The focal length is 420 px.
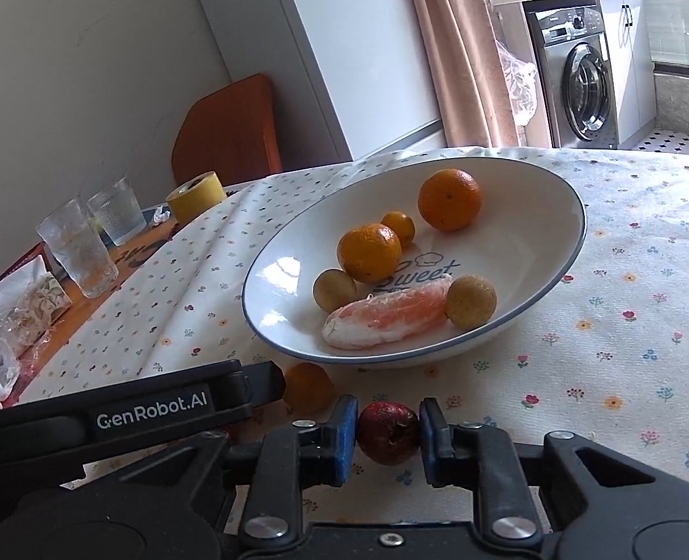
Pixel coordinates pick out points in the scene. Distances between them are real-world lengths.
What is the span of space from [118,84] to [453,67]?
1.02m

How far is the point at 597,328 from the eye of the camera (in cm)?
18.0

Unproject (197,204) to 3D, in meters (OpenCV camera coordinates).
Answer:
(-0.198, -0.103, 0.539)

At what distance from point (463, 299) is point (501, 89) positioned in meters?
1.15

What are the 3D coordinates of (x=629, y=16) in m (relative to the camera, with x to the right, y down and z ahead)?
(1.424, -1.430, 1.506)

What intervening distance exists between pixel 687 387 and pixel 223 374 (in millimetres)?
183

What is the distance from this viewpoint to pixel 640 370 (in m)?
0.15

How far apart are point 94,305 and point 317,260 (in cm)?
36.1

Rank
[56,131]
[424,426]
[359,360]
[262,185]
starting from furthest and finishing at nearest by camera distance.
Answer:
[56,131] → [262,185] → [359,360] → [424,426]

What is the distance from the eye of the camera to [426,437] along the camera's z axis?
0.10 m

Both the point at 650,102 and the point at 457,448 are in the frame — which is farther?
the point at 650,102

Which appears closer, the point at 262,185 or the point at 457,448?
the point at 457,448

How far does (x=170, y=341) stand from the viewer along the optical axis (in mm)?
294

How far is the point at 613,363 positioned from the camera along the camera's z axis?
0.16 m

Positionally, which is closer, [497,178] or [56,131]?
[497,178]

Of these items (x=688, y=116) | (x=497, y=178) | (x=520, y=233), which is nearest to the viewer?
(x=520, y=233)

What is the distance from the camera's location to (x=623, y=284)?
0.20 meters

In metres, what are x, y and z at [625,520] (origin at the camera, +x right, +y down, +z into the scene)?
(0.042, 0.037, 0.046)

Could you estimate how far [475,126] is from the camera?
111.7 cm

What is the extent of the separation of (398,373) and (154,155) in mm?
1302

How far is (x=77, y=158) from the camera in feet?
3.56

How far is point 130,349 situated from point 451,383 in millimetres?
279

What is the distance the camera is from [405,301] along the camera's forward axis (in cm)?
20.7
